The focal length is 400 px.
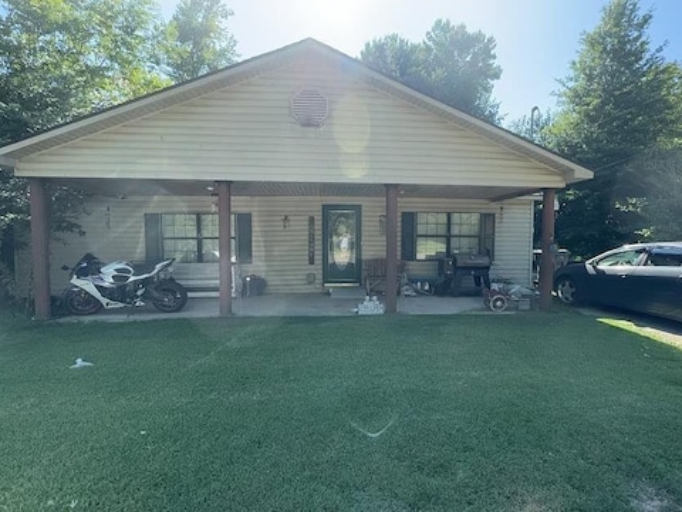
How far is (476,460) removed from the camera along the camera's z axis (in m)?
2.72

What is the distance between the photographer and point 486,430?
3.13 m

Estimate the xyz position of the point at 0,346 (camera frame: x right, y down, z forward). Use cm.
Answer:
(-461, 123, 571)

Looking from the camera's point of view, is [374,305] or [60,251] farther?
[60,251]

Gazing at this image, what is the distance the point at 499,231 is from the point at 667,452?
8.51 m

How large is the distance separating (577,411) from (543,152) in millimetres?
5130

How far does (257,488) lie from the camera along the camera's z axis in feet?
8.06

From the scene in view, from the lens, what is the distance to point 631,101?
1640 centimetres

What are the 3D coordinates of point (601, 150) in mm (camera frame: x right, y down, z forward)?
(10844, -4391, 16267)

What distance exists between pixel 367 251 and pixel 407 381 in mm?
6463

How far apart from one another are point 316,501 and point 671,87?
74.2ft

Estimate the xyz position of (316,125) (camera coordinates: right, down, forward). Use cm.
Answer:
(-42, -227, 710)

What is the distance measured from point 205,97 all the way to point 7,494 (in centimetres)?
608

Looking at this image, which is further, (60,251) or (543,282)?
(60,251)

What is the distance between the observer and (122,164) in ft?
22.3

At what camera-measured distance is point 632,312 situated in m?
7.67

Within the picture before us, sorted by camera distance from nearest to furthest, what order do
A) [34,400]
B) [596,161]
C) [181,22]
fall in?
[34,400] → [596,161] → [181,22]

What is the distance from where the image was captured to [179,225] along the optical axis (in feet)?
32.9

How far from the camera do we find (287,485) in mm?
2479

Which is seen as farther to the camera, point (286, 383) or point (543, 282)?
point (543, 282)

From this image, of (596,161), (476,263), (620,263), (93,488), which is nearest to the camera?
(93,488)

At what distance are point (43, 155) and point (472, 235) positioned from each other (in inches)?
368

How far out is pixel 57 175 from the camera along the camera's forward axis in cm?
676
